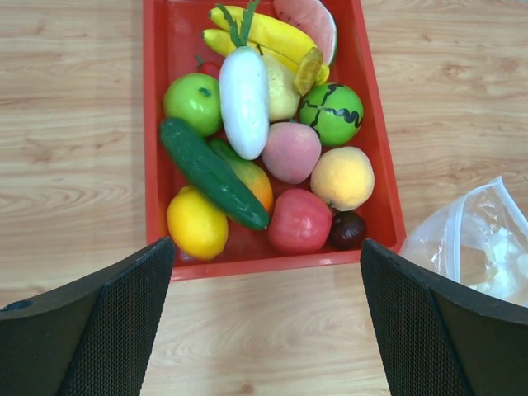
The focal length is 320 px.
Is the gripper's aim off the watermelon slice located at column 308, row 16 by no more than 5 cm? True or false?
false
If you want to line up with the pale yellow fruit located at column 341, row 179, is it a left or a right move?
right
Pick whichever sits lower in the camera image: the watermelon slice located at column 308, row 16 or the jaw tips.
the jaw tips
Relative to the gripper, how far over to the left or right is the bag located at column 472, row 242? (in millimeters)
right: 257 mm
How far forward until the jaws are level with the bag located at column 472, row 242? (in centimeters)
14.2 cm
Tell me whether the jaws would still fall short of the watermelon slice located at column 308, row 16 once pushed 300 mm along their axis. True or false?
true
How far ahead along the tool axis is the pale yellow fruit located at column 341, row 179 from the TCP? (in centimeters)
18.7 cm
